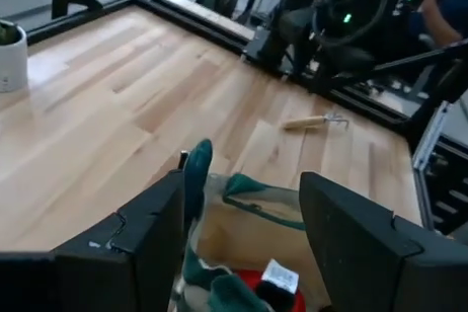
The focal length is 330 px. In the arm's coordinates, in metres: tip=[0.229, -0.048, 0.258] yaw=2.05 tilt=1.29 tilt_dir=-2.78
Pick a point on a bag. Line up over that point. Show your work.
Bag: at (239, 221)
Spot straight below the gripper: below the picture
Gap right in the picture ~ 0.082 m
Gap up in the picture ~ 0.121 m
Picture right, in the arm's axes = (cos(yaw), sin(yaw)) = (cos(2.05), sin(2.05)) = (-0.461, 0.887)
Picture up, in the arm's axes = (-sin(yaw), cos(yaw)) = (-0.887, -0.461)
Move = gap right * picture right + gap up * picture up = 0.082 * (-0.461, 0.887) + 0.121 * (-0.887, -0.461) = (-0.145, 0.017) m
Goal = tip + move = (0.229, -0.048) + (-0.145, 0.017) = (0.084, -0.031) m
Length of the move = sqrt((-0.145)**2 + 0.017**2) = 0.146 m
Lined up before the move (within 0.02 m)? 0.146 >= 0.02, so no
